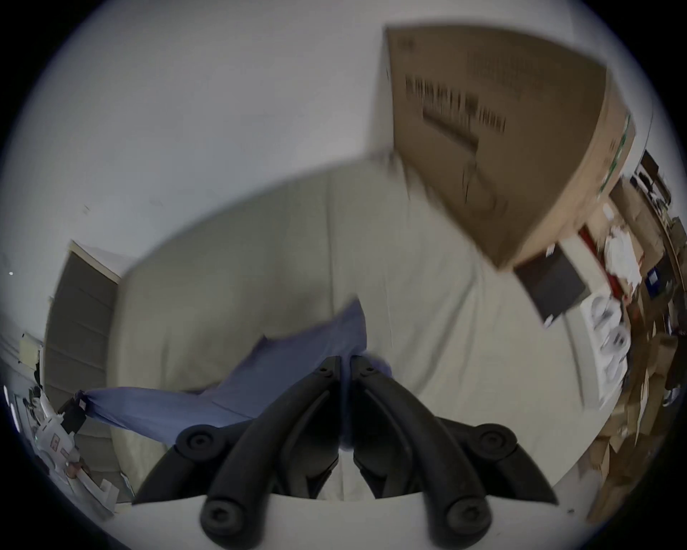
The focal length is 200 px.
Operator: Compute the depth of pixel (209,265) in camera coordinates. Tell me briefly.
Robot: It's 18.8 inches away.
Operator: Depth of pixel (425,178) from the viewer? Tell me briefly.
Robot: Roughly 20.7 inches from the viewpoint.
Operator: Which is nearer in depth, pixel (377,353) or pixel (492,259)? Tell me briefly.
Robot: It's pixel (377,353).
Operator: depth of pixel (363,205)
Tell me briefly.
Robot: It's roughly 19.5 inches from the lens.
Operator: What is the depth value of pixel (456,160)? Tell me briefly.
Robot: Looks like 15.2 inches.
Operator: Estimate the camera's range to pixel (428,192). Tell me briefly.
Robot: It's 19.4 inches away.
